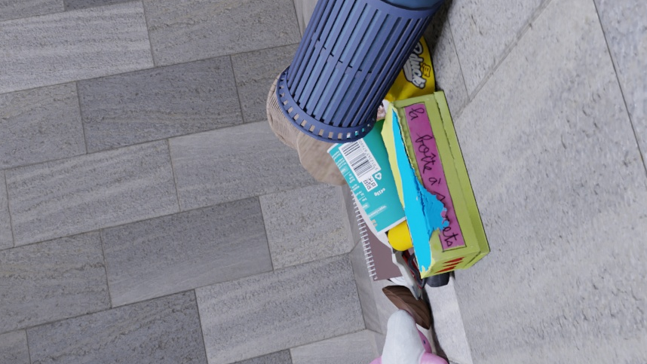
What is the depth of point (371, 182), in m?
0.97
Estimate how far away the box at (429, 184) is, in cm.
90.8
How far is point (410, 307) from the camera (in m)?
1.32
